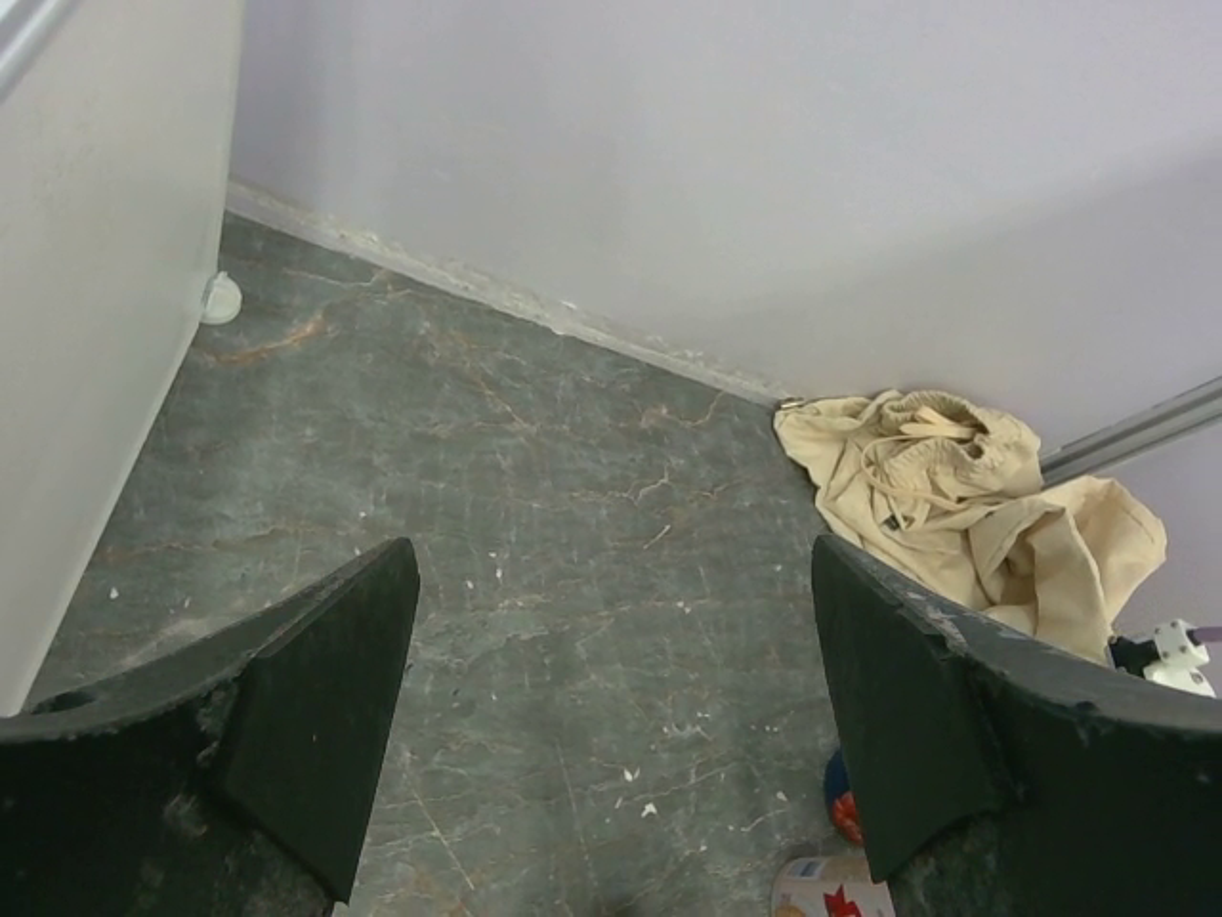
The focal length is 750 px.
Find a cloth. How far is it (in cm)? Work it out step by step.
Location: (927, 478)
Opposite edges: (798, 403), (1129, 593)
Span in pixels = √((1129 − 798)² + (593 − 403)²) = 382 px
True span ≈ 32.7 cm
Depth = focal length × true span ÷ span in pixels = 750 × 32.7 ÷ 382 = 64.2 cm
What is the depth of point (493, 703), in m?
0.45
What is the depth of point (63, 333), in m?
0.24
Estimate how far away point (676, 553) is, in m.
0.57
